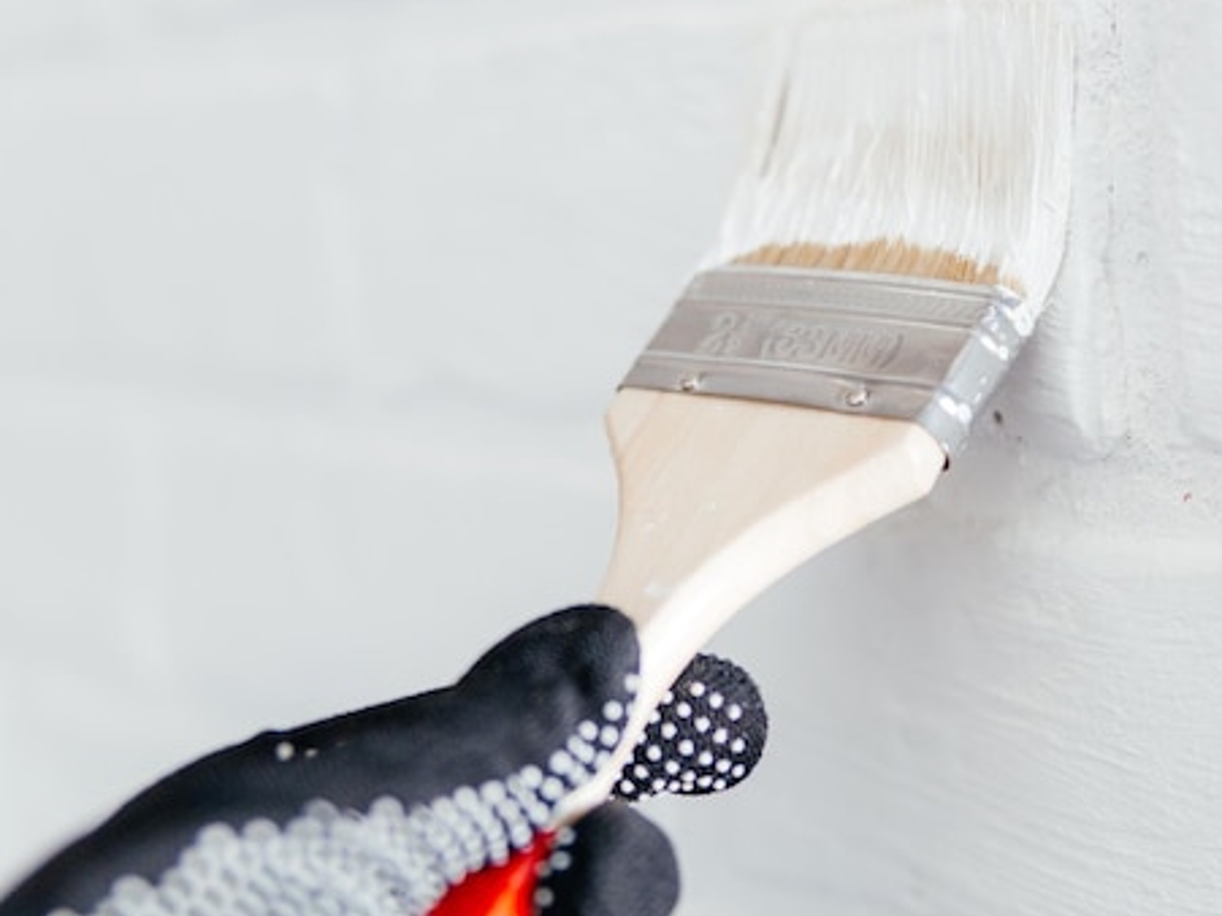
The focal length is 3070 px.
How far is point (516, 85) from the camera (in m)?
0.693
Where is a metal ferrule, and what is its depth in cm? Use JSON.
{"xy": [838, 342], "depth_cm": 56.6}
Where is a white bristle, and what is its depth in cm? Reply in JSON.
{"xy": [917, 139], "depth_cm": 58.9}
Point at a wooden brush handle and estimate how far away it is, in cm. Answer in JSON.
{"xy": [735, 513], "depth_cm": 54.7}
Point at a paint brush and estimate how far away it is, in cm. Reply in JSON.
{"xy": [816, 348], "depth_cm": 56.7}
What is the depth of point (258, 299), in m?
0.779
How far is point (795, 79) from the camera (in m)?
0.616
